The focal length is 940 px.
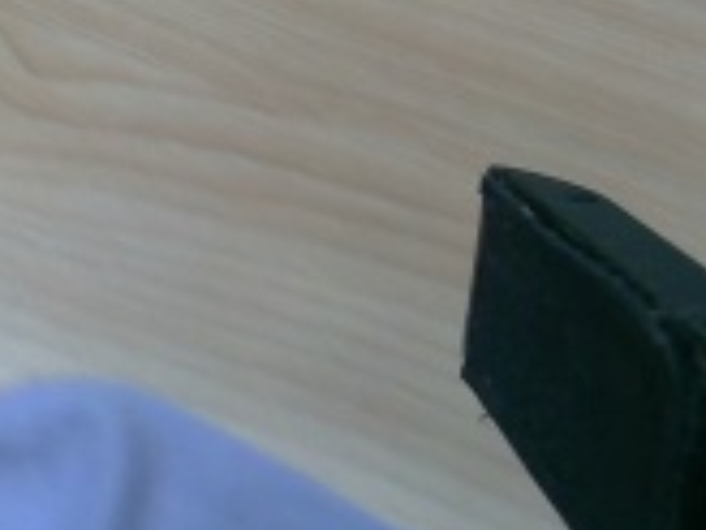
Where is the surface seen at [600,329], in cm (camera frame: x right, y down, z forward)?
(2.0, 0.5, 8.7)

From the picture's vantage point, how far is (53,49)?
20.8 centimetres

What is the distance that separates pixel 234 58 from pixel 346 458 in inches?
3.71

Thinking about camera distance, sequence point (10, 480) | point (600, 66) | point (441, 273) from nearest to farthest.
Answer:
point (10, 480) → point (441, 273) → point (600, 66)

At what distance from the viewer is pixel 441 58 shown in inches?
8.51

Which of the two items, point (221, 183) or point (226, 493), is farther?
point (221, 183)

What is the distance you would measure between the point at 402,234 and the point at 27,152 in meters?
0.081

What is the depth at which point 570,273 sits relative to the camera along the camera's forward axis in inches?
3.55

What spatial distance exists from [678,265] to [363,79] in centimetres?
13.2

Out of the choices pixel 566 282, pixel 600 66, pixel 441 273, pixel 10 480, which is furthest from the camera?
pixel 600 66

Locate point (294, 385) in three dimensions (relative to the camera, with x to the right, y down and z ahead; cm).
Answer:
(-1.1, 2.2, 17.4)

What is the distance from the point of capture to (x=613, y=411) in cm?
8.6

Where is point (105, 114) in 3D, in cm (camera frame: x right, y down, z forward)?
(-5.4, -3.3, 20.0)

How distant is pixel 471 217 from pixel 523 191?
0.096 meters

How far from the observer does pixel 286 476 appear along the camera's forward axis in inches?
6.46

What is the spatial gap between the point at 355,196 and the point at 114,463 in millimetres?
73

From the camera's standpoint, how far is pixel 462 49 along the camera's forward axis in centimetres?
21.8

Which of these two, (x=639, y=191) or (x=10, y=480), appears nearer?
(x=10, y=480)

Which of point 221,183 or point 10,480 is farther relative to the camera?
point 221,183

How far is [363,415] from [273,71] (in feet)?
0.268

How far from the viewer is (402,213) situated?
0.195 meters

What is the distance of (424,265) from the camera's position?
7.44 inches

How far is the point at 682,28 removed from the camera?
226 millimetres
